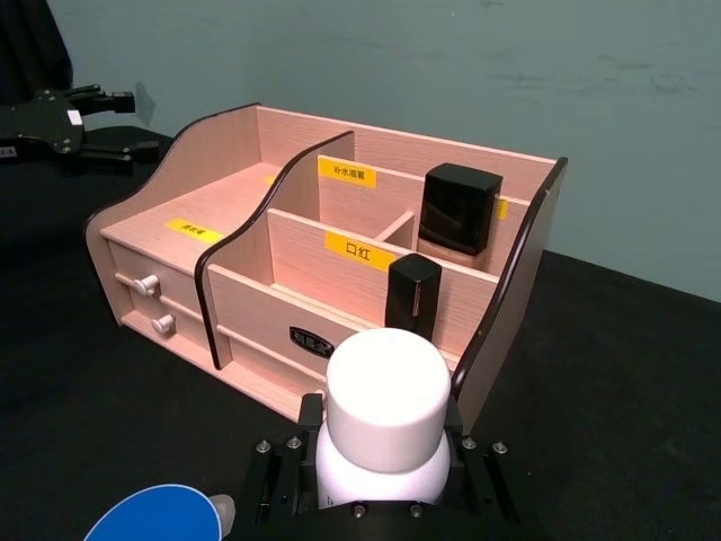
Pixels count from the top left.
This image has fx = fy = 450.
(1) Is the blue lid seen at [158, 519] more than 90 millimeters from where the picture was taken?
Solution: yes
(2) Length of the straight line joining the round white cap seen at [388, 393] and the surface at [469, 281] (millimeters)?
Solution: ~137 millimeters
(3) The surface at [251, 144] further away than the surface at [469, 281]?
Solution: yes
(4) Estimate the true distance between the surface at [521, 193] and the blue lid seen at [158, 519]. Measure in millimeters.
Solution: 285 millimeters
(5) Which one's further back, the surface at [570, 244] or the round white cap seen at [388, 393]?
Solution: It's the surface at [570, 244].
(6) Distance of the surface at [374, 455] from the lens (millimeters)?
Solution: 116 millimeters from the camera.
